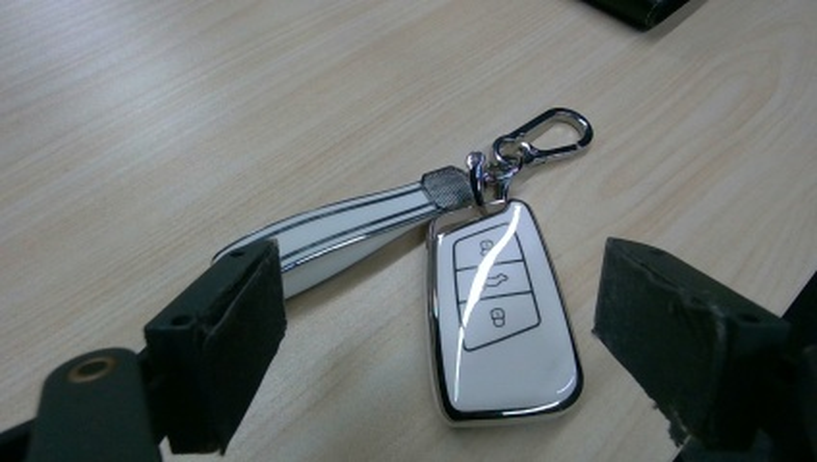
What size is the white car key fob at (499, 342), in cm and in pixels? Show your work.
Real size ≈ 5.7 cm
Opposite edges: (474, 220), (516, 418)
Size in pixels = √((516 - 474)² + (418 - 220)²) = 202 px
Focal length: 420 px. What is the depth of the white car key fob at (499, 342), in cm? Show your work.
Distance = focal length · real size / size in pixels = 420 · 5.7 / 202 = 11.9 cm
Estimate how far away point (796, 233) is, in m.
0.14
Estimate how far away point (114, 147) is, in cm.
16.6
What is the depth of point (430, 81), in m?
0.18
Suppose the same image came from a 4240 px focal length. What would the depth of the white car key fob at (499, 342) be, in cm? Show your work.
Distance = focal length · real size / size in pixels = 4240 · 5.7 / 202 = 119.6 cm
